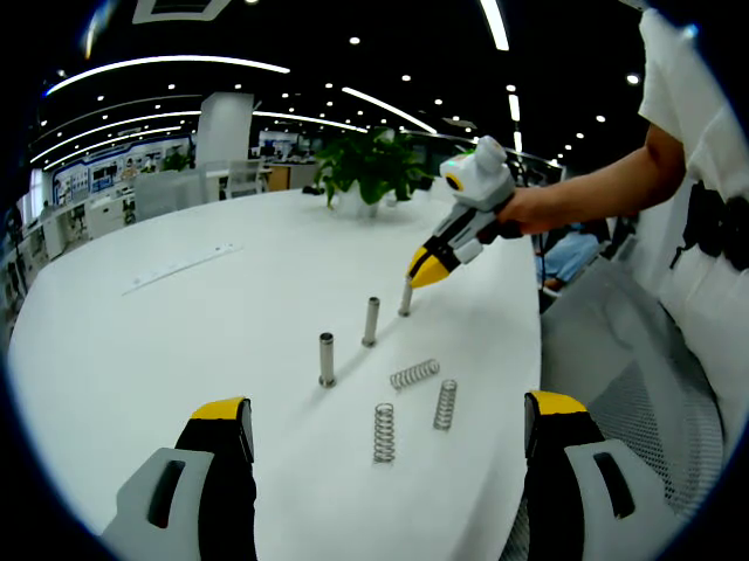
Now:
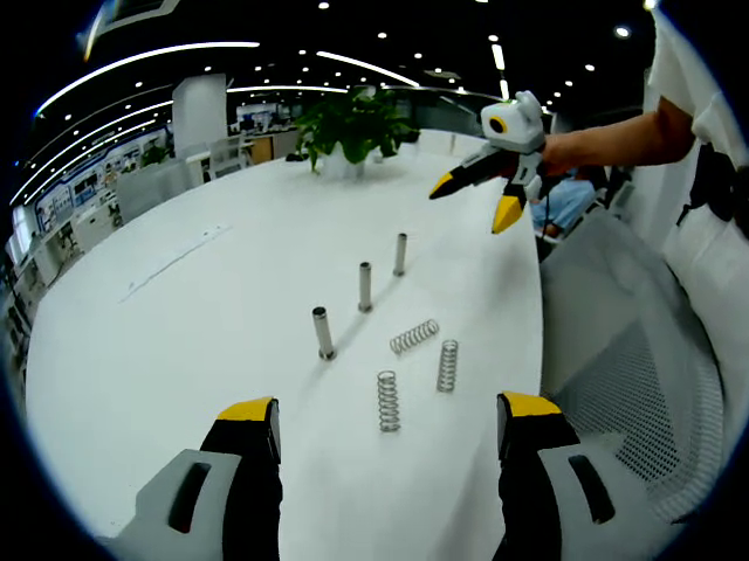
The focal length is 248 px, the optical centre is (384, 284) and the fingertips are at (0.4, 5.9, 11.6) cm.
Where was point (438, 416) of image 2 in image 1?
[433, 452]
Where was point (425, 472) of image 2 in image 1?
[417, 505]
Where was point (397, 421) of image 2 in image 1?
[391, 452]
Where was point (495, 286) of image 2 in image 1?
[496, 334]
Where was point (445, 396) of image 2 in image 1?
[441, 433]
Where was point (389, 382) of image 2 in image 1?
[386, 415]
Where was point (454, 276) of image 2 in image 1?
[457, 320]
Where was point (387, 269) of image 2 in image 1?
[394, 308]
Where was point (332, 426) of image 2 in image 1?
[326, 450]
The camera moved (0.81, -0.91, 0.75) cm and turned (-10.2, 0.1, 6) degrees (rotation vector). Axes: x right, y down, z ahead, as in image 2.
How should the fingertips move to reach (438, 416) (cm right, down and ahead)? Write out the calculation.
Match in image 1: (433, 452)
Lens distortion: too large to triangulate
Estimated depth: about 18.4 cm
Right of the camera: about 4.6 cm
Down from the camera: about 11.1 cm
Offset = (right, down, depth) - fingertips = (4.6, 11.1, 18.4) - (0.4, 5.9, 11.6) = (4.2, 5.2, 6.8) cm
Is that point where the fingertips would close? no
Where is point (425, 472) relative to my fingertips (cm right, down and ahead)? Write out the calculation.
Match in image 1: (417, 505)
Lens distortion: too large to triangulate
Estimated depth: about 14.5 cm
Right of the camera: about 3.1 cm
Down from the camera: about 14.1 cm
Offset = (right, down, depth) - fingertips = (3.1, 14.1, 14.5) - (0.4, 5.9, 11.6) = (2.7, 8.2, 2.9) cm
Is that point where the fingertips would close? no
